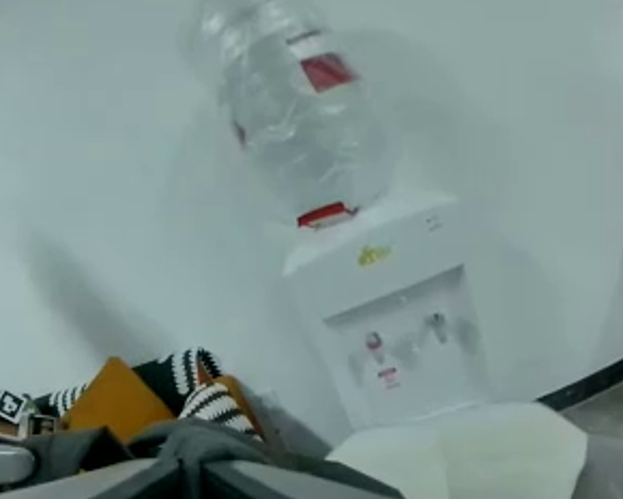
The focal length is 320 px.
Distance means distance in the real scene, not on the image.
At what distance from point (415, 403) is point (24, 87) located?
1.390 meters

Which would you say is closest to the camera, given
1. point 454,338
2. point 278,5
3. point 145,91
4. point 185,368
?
point 278,5

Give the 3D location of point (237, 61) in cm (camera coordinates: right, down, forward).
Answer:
(-10.5, -31.9, 51.4)

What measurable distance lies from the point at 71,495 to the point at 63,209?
3.552ft

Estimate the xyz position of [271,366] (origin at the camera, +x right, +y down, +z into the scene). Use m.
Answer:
(-0.104, 0.343, 0.921)

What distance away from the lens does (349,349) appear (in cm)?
57.6

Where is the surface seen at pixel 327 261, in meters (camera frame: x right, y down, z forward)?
(0.025, 0.018, 0.526)

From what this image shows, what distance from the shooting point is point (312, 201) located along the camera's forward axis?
0.581m

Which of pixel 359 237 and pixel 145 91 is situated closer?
pixel 359 237

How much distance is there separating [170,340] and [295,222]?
59.6cm

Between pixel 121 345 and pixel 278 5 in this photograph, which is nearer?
pixel 278 5

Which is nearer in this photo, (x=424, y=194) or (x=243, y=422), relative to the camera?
(x=424, y=194)

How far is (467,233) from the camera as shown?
51.5 centimetres

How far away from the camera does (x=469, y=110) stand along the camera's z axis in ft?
2.516

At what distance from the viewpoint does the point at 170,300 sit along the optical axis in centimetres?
89.2

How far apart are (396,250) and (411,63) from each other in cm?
49.5

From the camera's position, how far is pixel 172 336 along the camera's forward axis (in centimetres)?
91.9

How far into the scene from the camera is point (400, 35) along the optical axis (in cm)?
73.5

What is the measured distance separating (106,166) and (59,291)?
50.4 centimetres

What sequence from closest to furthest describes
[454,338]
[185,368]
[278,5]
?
1. [278,5]
2. [454,338]
3. [185,368]

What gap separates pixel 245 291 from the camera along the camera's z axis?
0.873 metres

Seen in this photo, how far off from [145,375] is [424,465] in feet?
2.792

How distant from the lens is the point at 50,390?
3.306 feet
